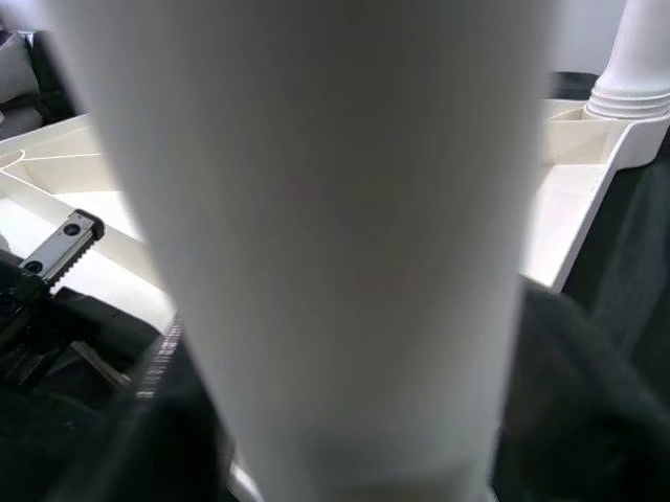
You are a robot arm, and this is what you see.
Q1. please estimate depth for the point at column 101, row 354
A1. 6.2 inches

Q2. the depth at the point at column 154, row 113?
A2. 1.7 inches

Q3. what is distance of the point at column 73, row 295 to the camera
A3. 6.3 inches

